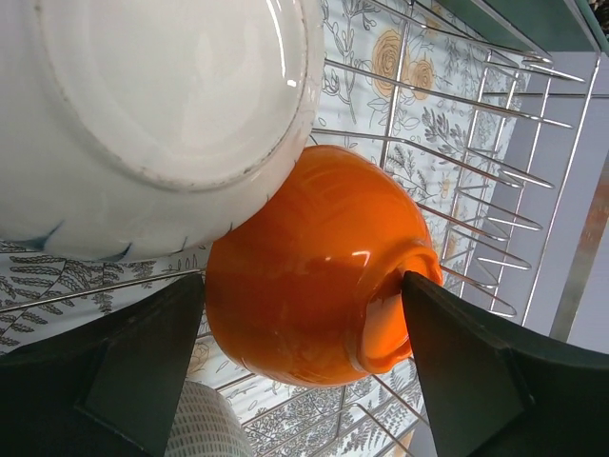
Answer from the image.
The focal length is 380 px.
closest to lens, the point at <467, 113> or the point at <328, 268> ... the point at <328, 268>
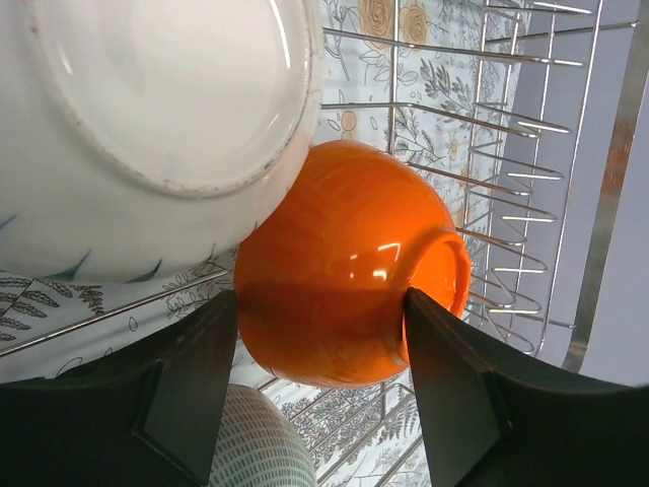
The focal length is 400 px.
closest to lens, the point at <502, 145> or the point at <423, 347> ... the point at <423, 347>
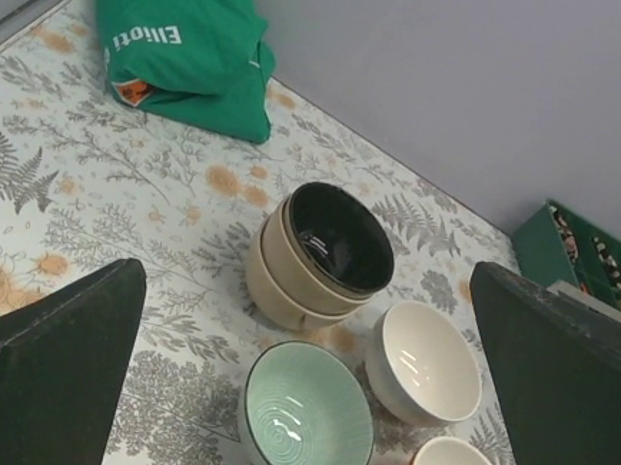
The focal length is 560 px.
closest to lens, the point at <83, 272> or the point at <432, 163> ... the point at <83, 272>
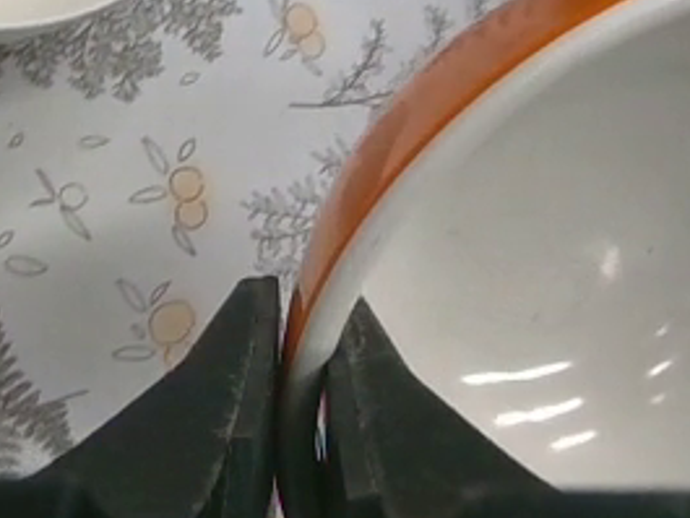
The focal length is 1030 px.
closest to lens, the point at <428, 409> or the point at <167, 368> ... the point at <428, 409>
